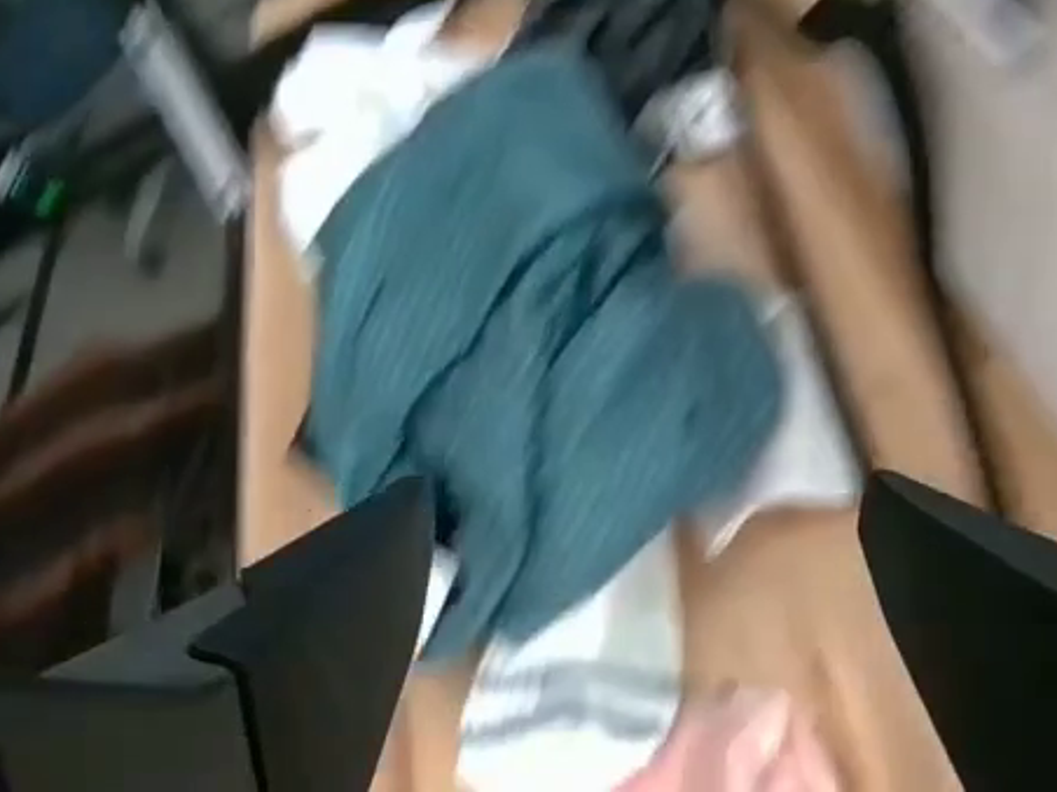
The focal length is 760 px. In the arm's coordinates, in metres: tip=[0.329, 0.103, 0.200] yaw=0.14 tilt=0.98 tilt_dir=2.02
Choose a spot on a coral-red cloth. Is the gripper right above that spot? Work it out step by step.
Coral-red cloth: pixel (742, 746)
Where the gripper would land: (854, 703)
Gap right in the picture ≈ -0.041 m
Gap up in the picture ≈ -0.012 m
Picture right, in the arm's axes = (cos(yaw), sin(yaw)) = (cos(0.14), sin(0.14)) = (0.990, 0.140)
Picture up, in the arm's axes = (-sin(yaw), cos(yaw)) = (-0.140, 0.990)
Move = gap right · picture right + gap up · picture up = -0.041 · (0.990, 0.140) + (-0.012) · (-0.140, 0.990) = (-0.039, -0.018) m
Goal = tip + move = (0.329, 0.103) + (-0.039, -0.018) = (0.290, 0.085) m
Length of the move = √((-0.039)² + (-0.018)²) = 0.043 m
Lined up (within 0.02 m)? 0.043 ≥ 0.02, so no
